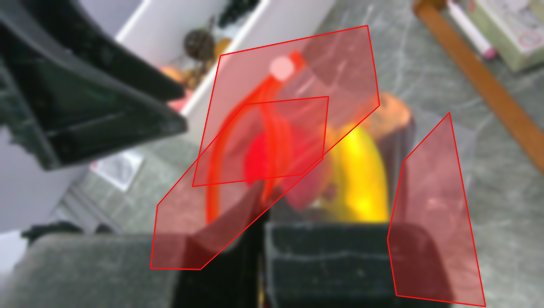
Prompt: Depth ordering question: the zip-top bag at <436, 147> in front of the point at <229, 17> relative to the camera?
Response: Yes

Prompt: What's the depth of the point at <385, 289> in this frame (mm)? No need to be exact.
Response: Depth: 28 mm.

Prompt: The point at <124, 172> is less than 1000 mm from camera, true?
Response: Yes

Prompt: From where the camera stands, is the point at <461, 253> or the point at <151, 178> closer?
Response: The point at <461, 253> is nearer.

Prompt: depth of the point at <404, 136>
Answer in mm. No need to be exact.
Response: Around 242 mm.

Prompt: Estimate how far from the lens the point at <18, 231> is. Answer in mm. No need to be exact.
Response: Maybe 371 mm.

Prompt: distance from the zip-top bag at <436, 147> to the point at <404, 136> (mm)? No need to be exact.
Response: Around 125 mm.

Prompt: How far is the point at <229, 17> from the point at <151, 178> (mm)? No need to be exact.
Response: Somewhere around 382 mm.

